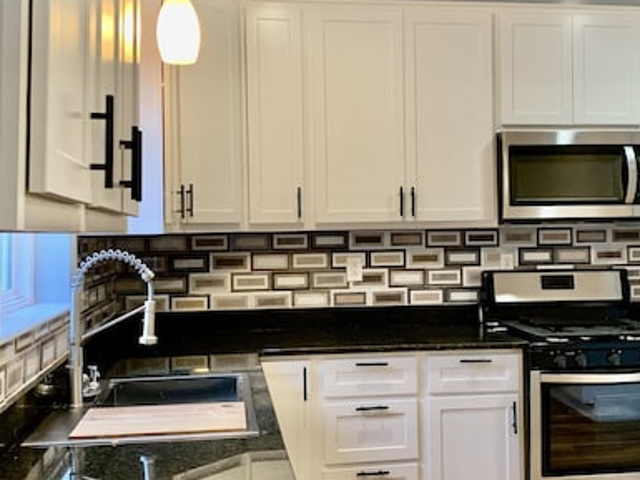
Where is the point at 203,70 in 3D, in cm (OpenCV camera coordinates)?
(-48, -70, 289)

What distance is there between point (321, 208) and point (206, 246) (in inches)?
23.9

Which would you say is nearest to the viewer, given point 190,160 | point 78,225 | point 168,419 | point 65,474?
point 78,225

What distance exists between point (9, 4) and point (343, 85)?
2.50m

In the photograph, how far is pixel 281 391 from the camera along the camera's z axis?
2.87 meters

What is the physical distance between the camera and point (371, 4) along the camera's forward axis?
311cm

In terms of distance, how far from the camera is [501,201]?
317 cm

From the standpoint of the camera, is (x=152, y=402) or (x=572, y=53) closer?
(x=152, y=402)

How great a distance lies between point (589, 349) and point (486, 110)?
1138mm

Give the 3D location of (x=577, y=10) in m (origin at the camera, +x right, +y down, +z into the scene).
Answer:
(1.20, -1.07, 3.21)

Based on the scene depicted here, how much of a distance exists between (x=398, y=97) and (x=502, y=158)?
1.79ft

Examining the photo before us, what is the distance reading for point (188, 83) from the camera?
286cm

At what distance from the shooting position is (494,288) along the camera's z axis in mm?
3386

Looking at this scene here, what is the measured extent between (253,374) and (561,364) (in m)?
1.32

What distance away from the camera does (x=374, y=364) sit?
2.91m

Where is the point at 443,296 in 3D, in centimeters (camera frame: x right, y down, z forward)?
(61, 28, 345)

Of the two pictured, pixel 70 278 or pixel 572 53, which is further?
pixel 572 53

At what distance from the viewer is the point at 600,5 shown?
324 centimetres

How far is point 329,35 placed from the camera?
3083 millimetres

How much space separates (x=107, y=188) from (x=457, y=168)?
235 cm

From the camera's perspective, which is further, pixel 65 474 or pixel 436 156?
pixel 436 156

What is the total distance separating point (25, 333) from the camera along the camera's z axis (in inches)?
67.4

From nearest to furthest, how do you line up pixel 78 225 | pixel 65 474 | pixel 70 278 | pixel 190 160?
pixel 78 225 < pixel 65 474 < pixel 70 278 < pixel 190 160
